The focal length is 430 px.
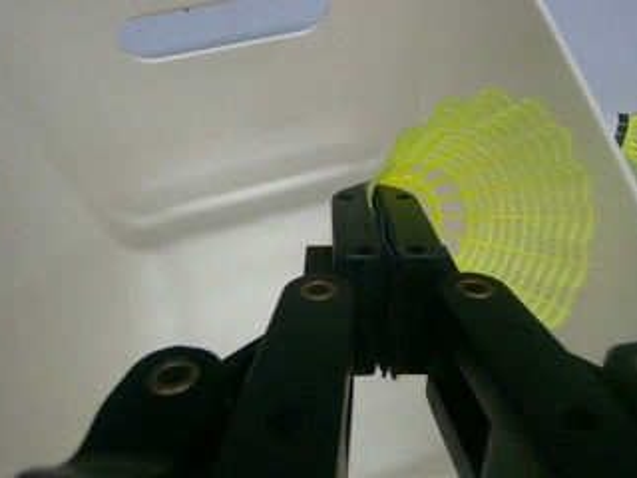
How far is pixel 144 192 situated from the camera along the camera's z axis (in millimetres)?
246

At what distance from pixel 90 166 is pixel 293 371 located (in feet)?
0.62

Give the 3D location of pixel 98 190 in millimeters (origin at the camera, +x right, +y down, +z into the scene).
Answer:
(-112, -25, 225)

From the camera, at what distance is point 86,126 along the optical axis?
19.2 cm

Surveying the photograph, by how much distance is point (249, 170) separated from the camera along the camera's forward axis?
0.26m

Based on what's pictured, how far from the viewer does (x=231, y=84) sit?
205mm

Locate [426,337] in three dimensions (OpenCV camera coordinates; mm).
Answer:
(22, 20, 88)

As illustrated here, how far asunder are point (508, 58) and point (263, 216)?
0.504ft

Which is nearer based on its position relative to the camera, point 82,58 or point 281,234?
point 82,58

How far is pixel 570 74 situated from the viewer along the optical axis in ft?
0.40

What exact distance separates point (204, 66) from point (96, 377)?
0.16 metres

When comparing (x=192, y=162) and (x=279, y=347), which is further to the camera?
(x=192, y=162)

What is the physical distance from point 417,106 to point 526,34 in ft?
0.29

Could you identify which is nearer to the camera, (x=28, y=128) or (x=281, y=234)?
(x=28, y=128)

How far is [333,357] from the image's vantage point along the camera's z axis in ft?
0.21

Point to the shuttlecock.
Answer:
(506, 214)

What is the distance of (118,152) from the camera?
0.22 m

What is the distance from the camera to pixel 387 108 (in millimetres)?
237
